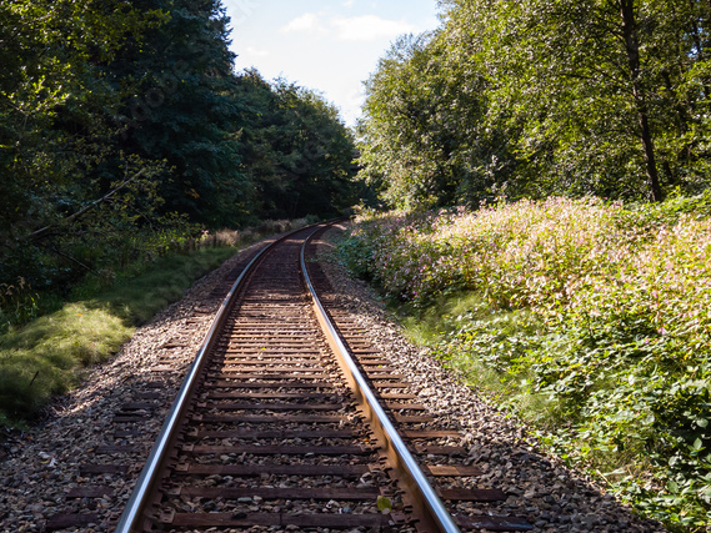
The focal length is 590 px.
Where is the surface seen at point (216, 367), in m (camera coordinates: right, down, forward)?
(-1.66, 1.20, 6.73)

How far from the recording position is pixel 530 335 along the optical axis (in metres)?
7.46

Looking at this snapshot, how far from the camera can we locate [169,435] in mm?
4315

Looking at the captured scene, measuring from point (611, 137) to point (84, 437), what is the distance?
55.5ft

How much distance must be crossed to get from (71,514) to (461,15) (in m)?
22.4

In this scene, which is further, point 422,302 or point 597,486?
point 422,302

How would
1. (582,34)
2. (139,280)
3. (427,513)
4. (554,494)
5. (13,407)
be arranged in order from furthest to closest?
(582,34), (139,280), (13,407), (554,494), (427,513)

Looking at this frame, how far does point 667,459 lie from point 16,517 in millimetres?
4503

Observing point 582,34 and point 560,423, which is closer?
point 560,423

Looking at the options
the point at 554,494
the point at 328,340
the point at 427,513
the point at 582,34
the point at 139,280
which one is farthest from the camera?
the point at 582,34

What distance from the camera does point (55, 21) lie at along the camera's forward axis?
10.7 m

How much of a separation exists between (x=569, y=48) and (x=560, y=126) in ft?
6.57

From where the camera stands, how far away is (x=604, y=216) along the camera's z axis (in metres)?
10.9

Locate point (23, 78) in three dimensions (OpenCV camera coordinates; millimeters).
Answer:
(-6444, -3661, 10816)

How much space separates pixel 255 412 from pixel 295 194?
182 ft

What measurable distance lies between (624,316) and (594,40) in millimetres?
12546

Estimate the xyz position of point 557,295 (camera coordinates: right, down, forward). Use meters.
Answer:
(2.34, 0.37, 7.51)

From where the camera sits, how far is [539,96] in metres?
17.1

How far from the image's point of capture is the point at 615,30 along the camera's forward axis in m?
17.1

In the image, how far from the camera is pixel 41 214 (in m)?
11.0

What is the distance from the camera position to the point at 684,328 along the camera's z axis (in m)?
5.83

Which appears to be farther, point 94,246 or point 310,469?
point 94,246

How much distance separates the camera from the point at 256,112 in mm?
26892
